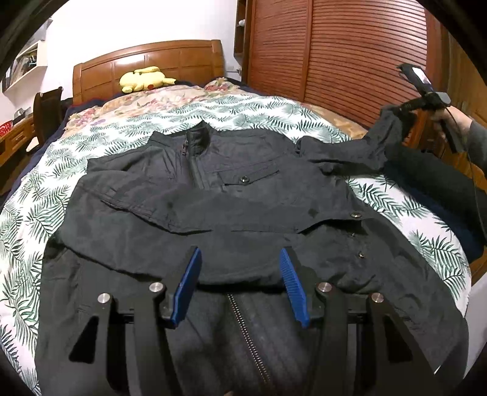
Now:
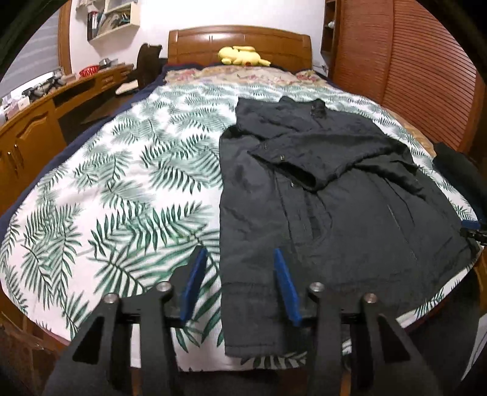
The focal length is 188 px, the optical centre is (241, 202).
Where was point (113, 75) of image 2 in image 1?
[23, 130]
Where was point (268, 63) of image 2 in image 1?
[173, 81]
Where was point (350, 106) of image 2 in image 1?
[257, 115]
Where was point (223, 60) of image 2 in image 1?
[123, 89]
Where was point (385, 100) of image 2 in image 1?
[308, 93]
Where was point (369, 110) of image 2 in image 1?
[285, 113]
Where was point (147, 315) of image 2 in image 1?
on the gripper
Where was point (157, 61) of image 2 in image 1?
[59, 105]
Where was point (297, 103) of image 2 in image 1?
[172, 137]
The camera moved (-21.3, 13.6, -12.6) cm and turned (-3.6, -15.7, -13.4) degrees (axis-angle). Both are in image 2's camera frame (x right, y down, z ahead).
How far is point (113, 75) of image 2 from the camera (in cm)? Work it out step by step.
Same point in image 1: (23, 130)
Lens distortion: too large to triangulate
Depth ≈ 106.7 cm
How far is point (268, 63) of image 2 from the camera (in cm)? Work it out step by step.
Same point in image 1: (173, 81)
Lens distortion: too large to triangulate
Depth ≈ 135.0 cm
